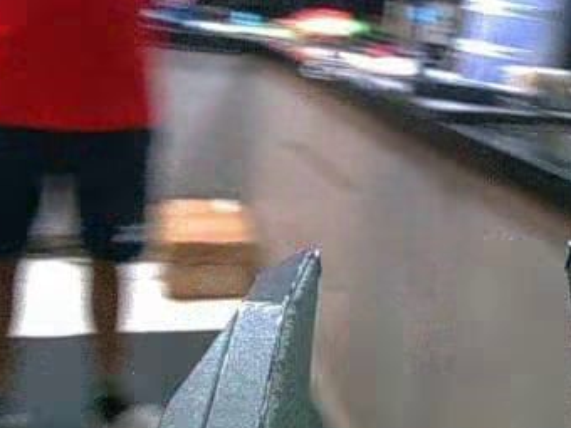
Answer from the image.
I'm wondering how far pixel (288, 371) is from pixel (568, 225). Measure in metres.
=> 0.799m
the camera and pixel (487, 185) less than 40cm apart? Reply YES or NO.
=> NO
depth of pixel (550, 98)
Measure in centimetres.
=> 130.5cm
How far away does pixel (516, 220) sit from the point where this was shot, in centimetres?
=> 90.0cm
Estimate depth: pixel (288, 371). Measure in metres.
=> 0.084m
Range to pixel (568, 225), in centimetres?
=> 80.6cm
